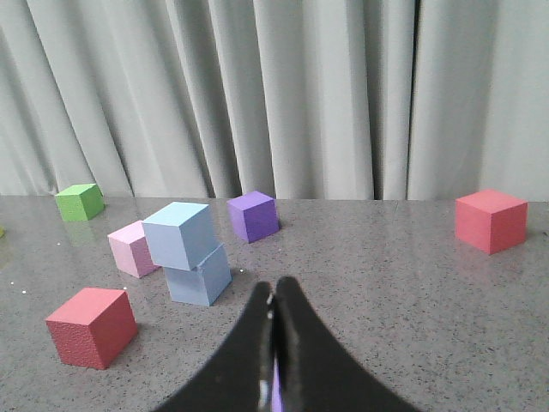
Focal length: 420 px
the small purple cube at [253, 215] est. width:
7.8 cm
